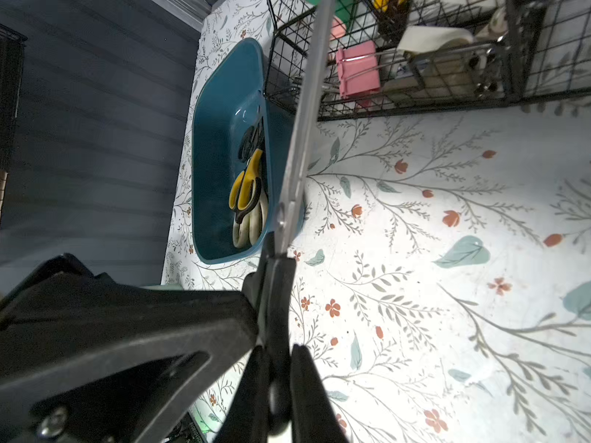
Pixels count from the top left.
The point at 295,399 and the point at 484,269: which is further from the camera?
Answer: The point at 484,269.
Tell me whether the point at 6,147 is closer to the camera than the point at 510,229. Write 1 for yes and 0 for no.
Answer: 0
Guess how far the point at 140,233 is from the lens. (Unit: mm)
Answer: 561 mm.
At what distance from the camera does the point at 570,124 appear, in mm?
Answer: 156 mm.
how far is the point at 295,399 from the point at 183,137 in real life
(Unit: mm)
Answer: 636 mm.
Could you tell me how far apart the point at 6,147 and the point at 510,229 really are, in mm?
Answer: 539 mm.
